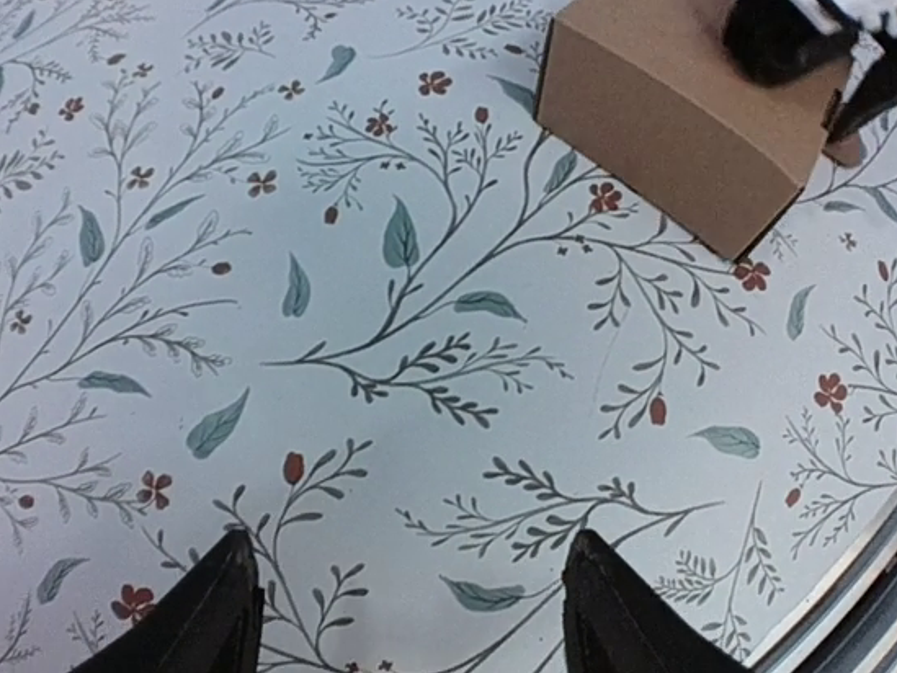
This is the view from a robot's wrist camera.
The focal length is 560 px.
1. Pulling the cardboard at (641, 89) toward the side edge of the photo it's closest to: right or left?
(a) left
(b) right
b
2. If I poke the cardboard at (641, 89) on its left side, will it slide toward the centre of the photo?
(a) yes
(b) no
b
